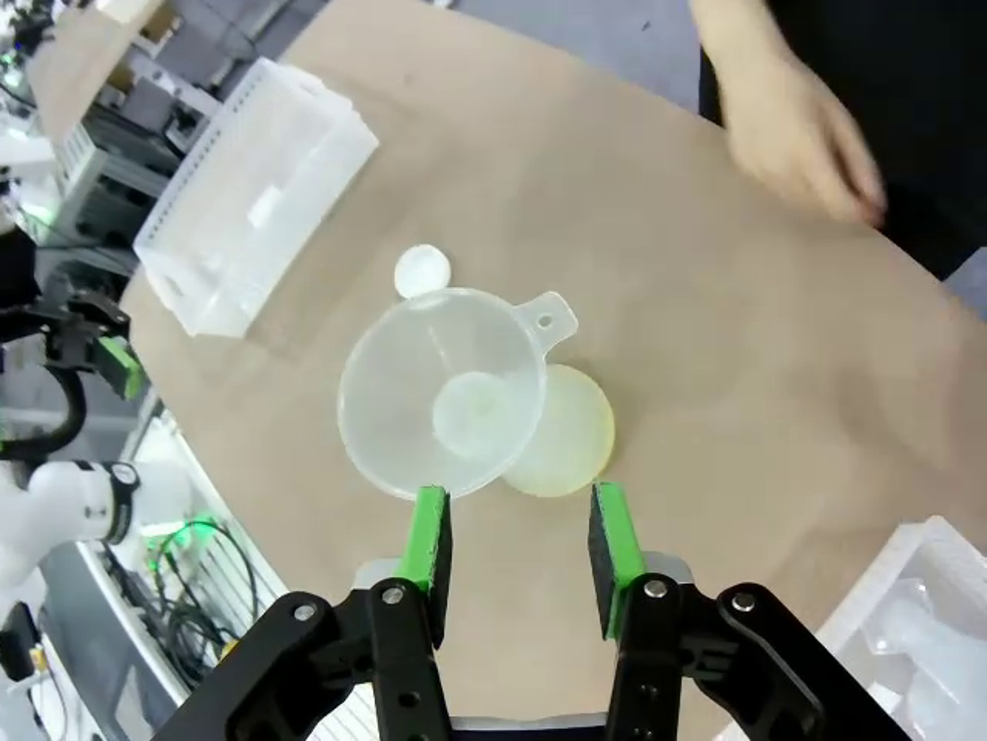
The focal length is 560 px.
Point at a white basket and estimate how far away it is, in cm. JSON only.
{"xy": [275, 158], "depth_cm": 61.8}
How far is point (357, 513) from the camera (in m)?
0.500
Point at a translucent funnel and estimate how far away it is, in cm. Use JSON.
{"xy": [443, 382], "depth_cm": 29.8}
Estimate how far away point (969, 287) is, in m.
1.039
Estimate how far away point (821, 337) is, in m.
0.383
